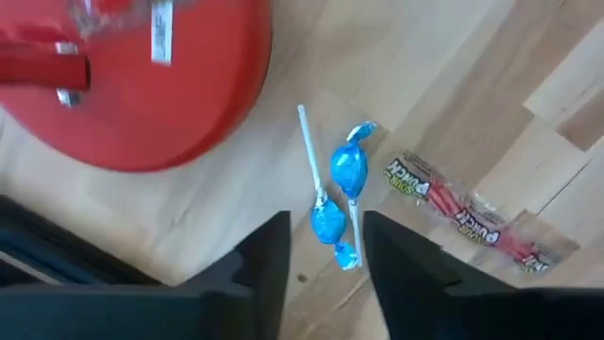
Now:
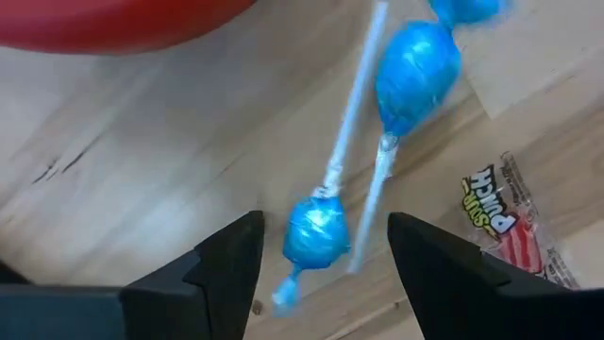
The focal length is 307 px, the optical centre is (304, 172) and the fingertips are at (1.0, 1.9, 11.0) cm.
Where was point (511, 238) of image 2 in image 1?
[432, 196]
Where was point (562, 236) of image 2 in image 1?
[473, 185]
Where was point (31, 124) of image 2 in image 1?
[160, 203]
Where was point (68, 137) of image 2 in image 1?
[178, 205]
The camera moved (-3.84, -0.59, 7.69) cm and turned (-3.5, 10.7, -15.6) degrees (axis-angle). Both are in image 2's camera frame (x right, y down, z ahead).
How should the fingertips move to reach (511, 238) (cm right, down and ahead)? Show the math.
Same point in image 1: (432, 196)
Lens distortion: small
Without the rotation = (432, 196) rotated by (3.5, -10.7, 15.6) degrees = (361, 201)
Parallax in x = 361 - 511 = -150 px
Pixels from centre = 361 - 304 = 57 px
Depth = (focal length * move right - pixels from centre * move ahead) / parallax = (307 * (-3.84) - 57 * 7.69) / (-150) = (-1178.88 - 438.33) / (-150) = -1617.21 / (-150) = 10.8 cm
Right of the camera = (x - centre x) * depth / focal length = (511 - 304) * 10.8 / 307 = 7.3 cm
Down from the camera = (y - centre y) * depth / focal length = (238 - 172) * 10.8 / 307 = 2.3 cm
From the fingertips = (right, down, depth) - fingertips = (7.3, 2.3, 10.8) - (1.0, 1.9, 11.0) = (6.3, 0.4, -0.2) cm
Between the fingers? no
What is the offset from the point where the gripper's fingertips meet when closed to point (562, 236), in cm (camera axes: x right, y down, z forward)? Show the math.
Same point in image 1: (473, 185)
Lens distortion: small
Without the rotation = (473, 185) rotated by (3.5, -10.7, 15.6) degrees = (398, 200)
Parallax in x = 398 - 562 = -164 px
Pixels from centre = 398 - 304 = 94 px
Depth = (focal length * move right - pixels from centre * move ahead) / parallax = (307 * (-3.84) - 94 * 7.69) / (-164) = (-1178.88 - 722.86) / (-164) = -1901.74 / (-164) = 11.6 cm
Right of the camera ~ 9.9 cm
Down from the camera ~ 2.4 cm
From the fingertips = (right, down, depth) - fingertips = (9.9, 2.4, 11.6) - (1.0, 1.9, 11.0) = (8.9, 0.5, 0.6) cm
Between the fingers? no
